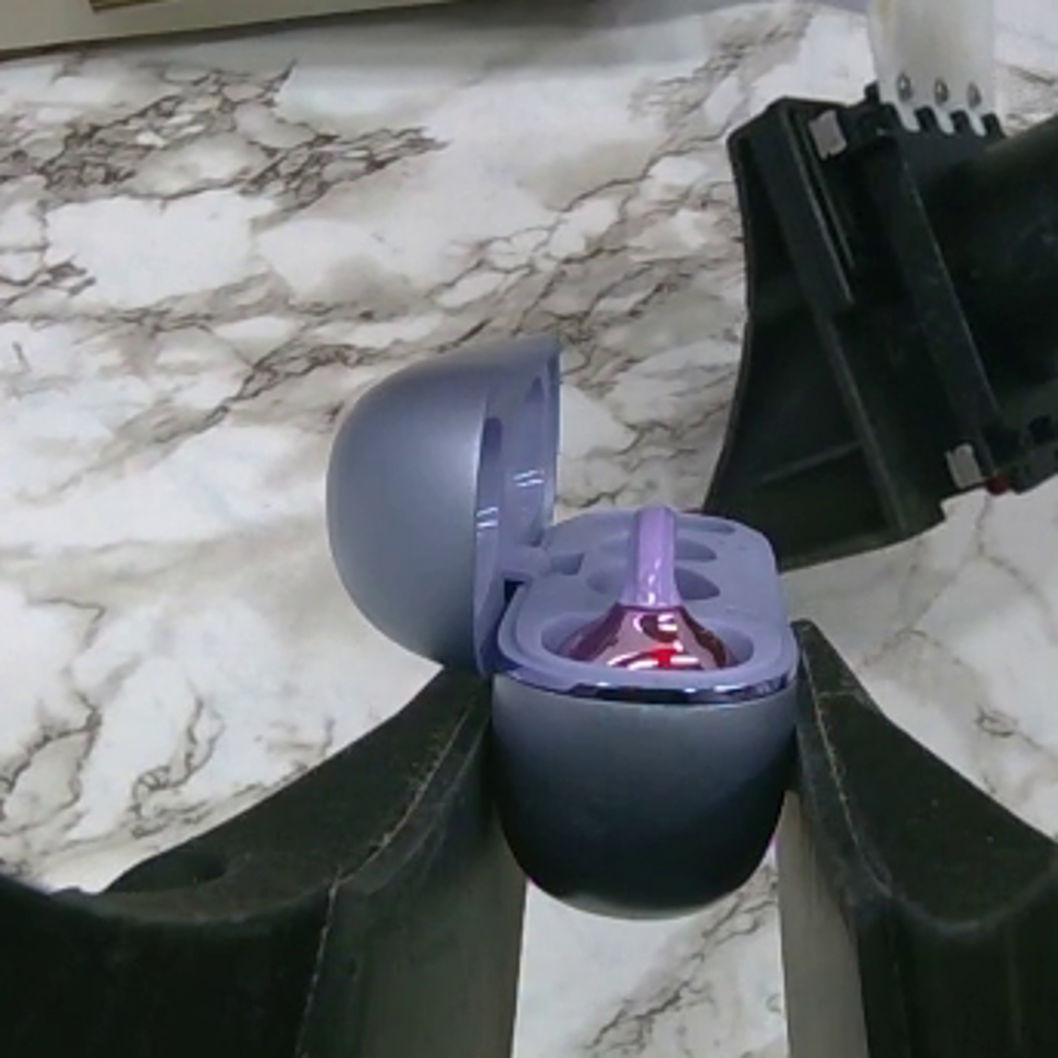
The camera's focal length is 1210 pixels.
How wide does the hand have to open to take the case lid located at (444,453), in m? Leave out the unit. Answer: 0.026
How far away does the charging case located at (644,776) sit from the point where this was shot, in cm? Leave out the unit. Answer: 9.5
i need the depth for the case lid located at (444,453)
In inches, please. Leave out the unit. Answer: 4.9
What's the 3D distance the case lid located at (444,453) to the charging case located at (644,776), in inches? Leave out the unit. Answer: 1.8
